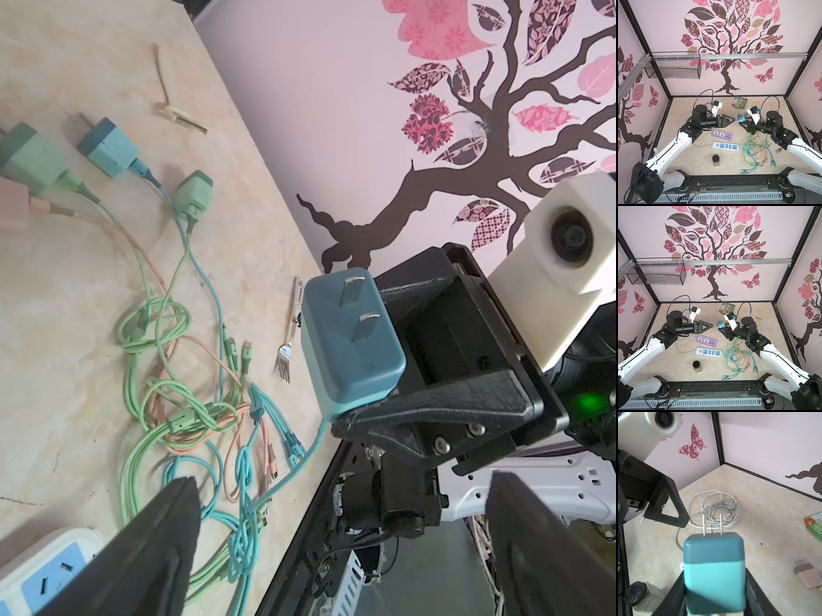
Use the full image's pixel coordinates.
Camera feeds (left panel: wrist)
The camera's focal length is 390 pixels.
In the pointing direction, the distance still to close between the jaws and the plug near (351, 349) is 4 centimetres.
